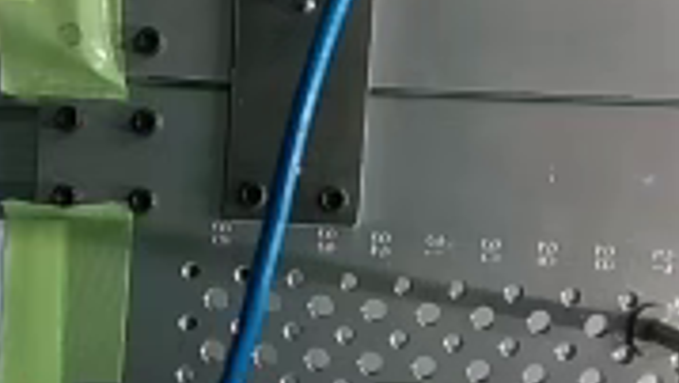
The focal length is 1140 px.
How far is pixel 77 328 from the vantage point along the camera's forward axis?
43.0 centimetres

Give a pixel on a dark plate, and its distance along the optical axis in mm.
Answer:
[267,36], 427 mm

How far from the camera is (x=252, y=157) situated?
426mm

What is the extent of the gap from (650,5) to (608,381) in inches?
5.28

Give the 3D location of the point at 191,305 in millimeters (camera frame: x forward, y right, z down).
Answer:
(429, -56, 43)

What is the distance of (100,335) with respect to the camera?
0.43 m

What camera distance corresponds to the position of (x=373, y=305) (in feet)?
1.40

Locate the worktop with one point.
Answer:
(650, 187)

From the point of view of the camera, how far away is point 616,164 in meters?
0.42

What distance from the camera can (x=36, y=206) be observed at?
0.43 meters

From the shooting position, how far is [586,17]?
1.398ft

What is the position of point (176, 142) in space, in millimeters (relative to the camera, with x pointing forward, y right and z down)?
(431, -61, -19)

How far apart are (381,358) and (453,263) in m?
0.04

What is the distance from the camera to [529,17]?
427 mm

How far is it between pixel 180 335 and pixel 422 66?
0.13 meters

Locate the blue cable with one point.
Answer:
(286, 206)

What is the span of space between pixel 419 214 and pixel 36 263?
5.79 inches
